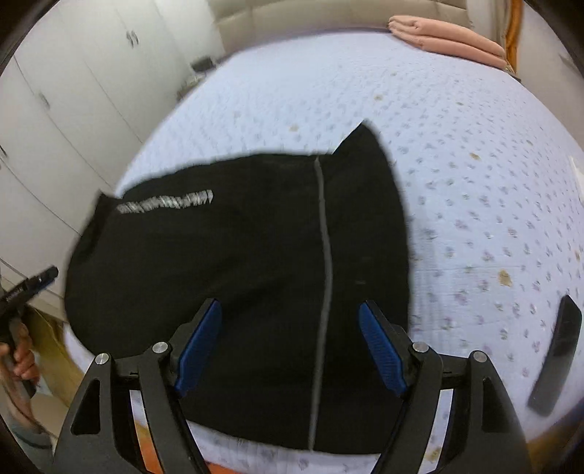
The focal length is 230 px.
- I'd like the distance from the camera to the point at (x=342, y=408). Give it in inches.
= 5.3
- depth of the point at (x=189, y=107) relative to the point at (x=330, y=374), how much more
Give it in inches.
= 17.9
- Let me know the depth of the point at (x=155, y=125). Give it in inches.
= 53.5
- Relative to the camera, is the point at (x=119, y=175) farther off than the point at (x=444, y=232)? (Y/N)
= Y
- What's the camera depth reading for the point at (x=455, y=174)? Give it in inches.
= 10.1
